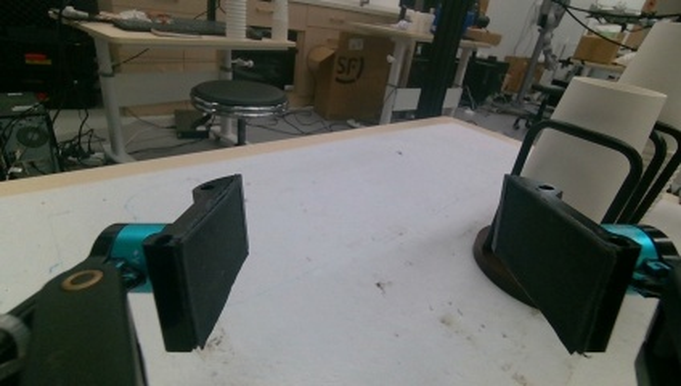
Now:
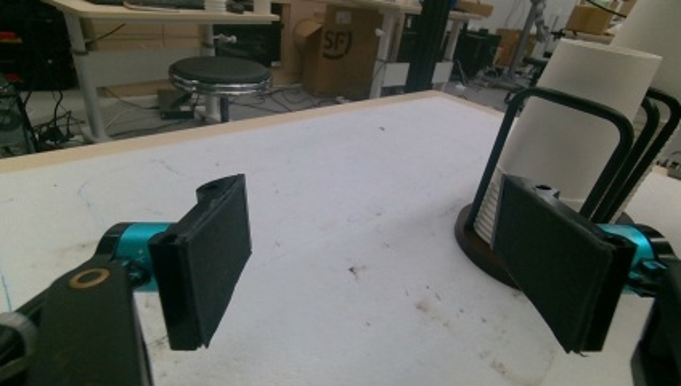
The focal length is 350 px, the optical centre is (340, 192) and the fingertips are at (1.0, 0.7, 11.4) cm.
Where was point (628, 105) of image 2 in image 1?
[637, 137]
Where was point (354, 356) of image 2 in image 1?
[385, 364]
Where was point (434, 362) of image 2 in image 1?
[459, 372]
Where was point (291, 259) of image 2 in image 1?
[322, 273]
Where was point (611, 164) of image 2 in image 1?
[622, 192]
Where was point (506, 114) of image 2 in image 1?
[523, 144]
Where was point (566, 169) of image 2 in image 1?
[580, 195]
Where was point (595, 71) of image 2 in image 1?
[605, 107]
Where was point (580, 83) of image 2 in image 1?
[592, 117]
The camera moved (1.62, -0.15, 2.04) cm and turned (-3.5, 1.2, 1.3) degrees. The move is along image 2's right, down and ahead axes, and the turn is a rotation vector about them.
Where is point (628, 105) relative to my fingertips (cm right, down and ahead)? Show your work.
Match in image 1: (637, 137)
Lens distortion: small
Without the rotation = (637, 137) rotated by (3.5, -1.2, -1.3) degrees = (627, 109)
Shift in y = 109 - 105 = 4 px, too small to triangulate
Depth by eye: about 20.2 cm
Right of the camera: about 16.8 cm
Down from the camera: about -5.1 cm
Offset = (right, down, depth) - fingertips = (16.8, -5.1, 20.2) - (1.0, 0.7, 11.4) = (15.8, -5.8, 8.8) cm
Is that point where the fingertips would close? no
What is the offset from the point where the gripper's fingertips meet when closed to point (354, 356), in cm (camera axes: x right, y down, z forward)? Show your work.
Match in image 1: (385, 364)
Lens distortion: small
Without the rotation = (385, 364) rotated by (3.5, -1.2, -1.3) degrees = (380, 337)
Shift in x = 380 - 354 = 26 px
Pixels from centre = 380 - 340 = 40 px
Depth = (focal length * move right - pixels from centre * move ahead) / shift = (350 * 1.62 - 40 * 2.04) / 26 = (567 - 81.6) / 26 = 485.4 / 26 = 18.7 cm
Right of the camera = (x - centre x) * depth / focal length = (354 - 340) * 18.7 / 350 = 0.7 cm
Down from the camera = (y - centre y) * depth / focal length = (356 - 192) * 18.7 / 350 = 8.8 cm
Offset = (right, down, depth) - fingertips = (0.7, 8.8, 18.7) - (1.0, 0.7, 11.4) = (-0.3, 8.1, 7.3) cm
Is that point where the fingertips would close? no
